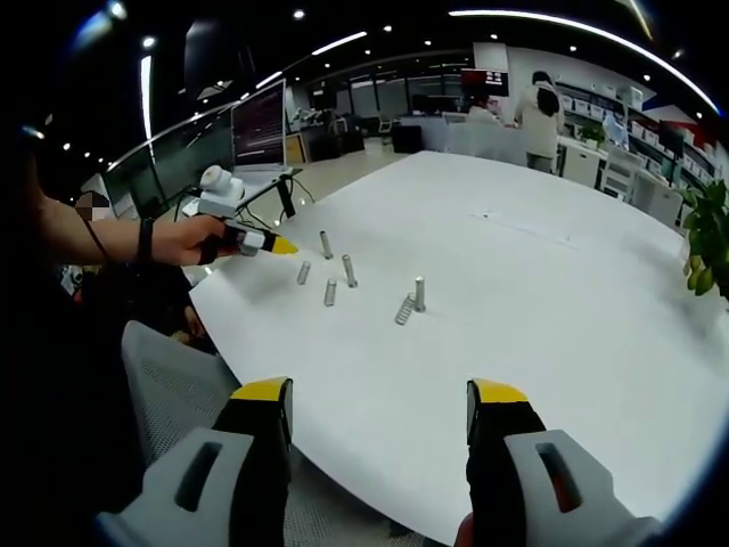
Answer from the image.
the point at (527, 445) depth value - 4.8 centimeters
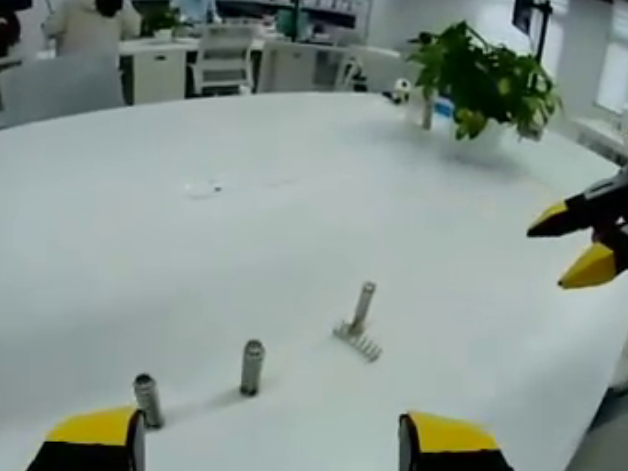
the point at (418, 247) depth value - 52.9 centimeters
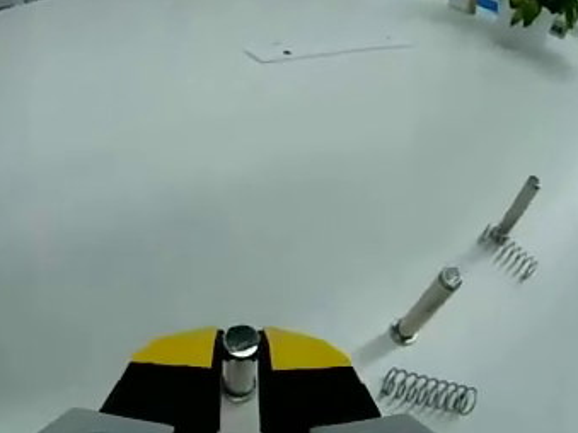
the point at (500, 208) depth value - 27.2 centimeters
